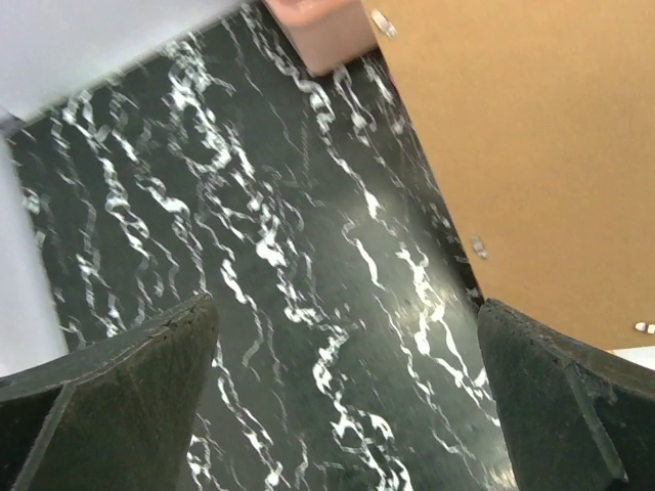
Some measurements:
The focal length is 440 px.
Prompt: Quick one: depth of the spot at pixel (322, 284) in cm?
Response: 47.7 centimetres.

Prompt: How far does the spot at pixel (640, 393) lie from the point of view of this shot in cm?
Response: 6.6 centimetres.

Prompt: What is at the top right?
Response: It is a flat tan board with small metal pieces near its edges.

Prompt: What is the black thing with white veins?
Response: A marble-patterned surface

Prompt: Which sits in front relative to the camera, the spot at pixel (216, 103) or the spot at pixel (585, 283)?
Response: The spot at pixel (585, 283).

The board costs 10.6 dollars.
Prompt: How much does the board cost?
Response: The board costs 10.6 dollars.

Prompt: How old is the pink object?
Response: I can't tell its age from the photo.

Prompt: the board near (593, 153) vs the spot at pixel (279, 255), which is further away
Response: The spot at pixel (279, 255).

